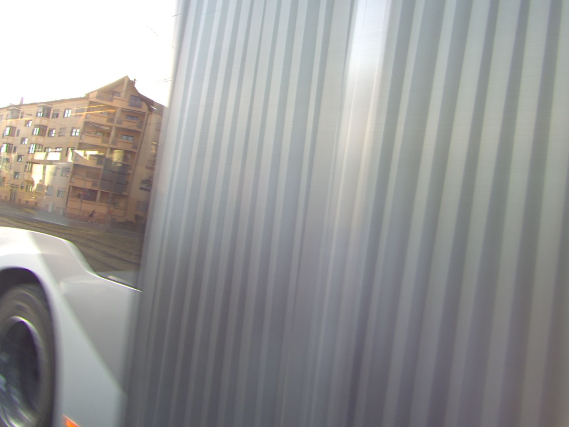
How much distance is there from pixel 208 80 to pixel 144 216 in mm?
587

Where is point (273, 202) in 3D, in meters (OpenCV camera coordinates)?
(-0.04, -0.04, 1.20)

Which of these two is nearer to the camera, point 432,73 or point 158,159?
point 432,73

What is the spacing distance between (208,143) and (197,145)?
0.23 ft

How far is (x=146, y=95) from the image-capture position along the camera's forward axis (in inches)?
57.8

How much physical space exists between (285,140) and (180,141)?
382mm

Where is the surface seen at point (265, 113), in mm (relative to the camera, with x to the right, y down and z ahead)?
(-67, -340, 1248)

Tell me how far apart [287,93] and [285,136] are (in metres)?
0.14

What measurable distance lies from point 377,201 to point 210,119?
2.10ft

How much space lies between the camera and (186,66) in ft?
4.30

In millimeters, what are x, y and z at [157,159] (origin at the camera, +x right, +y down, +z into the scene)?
(-472, -192, 1309)

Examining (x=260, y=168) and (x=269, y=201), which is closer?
(x=269, y=201)

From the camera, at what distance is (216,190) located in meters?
1.33

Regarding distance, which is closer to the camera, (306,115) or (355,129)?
(355,129)

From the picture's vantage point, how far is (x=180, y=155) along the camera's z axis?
4.44ft

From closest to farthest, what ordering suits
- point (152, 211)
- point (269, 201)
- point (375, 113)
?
1. point (375, 113)
2. point (269, 201)
3. point (152, 211)

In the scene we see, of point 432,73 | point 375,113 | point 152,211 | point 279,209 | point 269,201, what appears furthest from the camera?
point 152,211

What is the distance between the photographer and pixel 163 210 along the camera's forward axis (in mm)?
1263

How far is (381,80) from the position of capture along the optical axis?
1062 millimetres

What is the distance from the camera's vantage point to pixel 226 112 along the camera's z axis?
1248 millimetres

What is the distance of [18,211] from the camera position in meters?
3.83

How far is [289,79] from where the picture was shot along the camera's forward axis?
1144 millimetres

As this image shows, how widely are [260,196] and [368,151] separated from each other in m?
0.40
